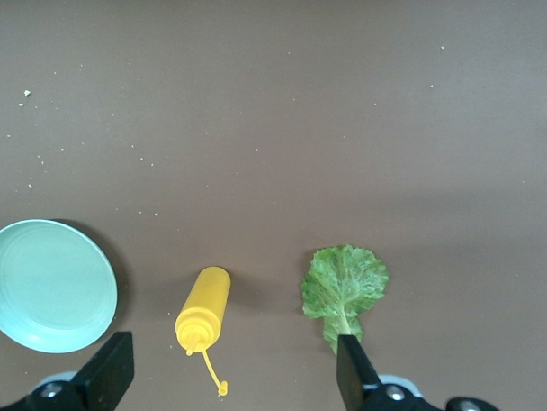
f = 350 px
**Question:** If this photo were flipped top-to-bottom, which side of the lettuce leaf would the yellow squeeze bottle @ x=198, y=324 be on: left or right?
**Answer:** left

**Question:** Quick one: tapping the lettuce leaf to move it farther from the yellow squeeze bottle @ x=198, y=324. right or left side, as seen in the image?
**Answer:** left

